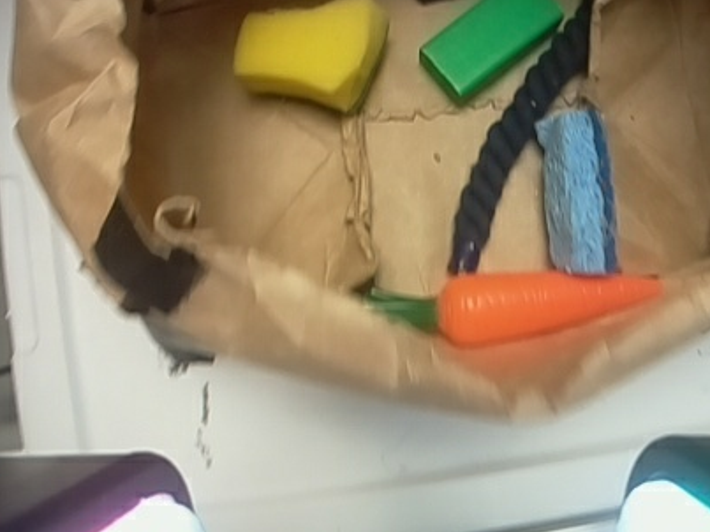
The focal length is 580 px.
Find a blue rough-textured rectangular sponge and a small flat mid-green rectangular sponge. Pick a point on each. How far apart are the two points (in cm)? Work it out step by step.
Blue rough-textured rectangular sponge: at (576, 194), depth ≈ 23.3 cm
Small flat mid-green rectangular sponge: at (492, 34), depth ≈ 25.4 cm
Gap across the image ≈ 8.0 cm
Depth gap = 25.4 - 23.3 = 2.1 cm
Straight-line distance = √(gap across the image² + depth gap²) = √(8.0² + 2.1²) = 8.3 cm
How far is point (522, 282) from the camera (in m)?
0.238
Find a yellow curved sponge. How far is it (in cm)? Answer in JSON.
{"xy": [314, 50], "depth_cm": 23.1}
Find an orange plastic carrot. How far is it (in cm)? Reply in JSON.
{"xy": [541, 307], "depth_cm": 23.4}
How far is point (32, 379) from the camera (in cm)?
26.2
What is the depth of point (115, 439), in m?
0.260
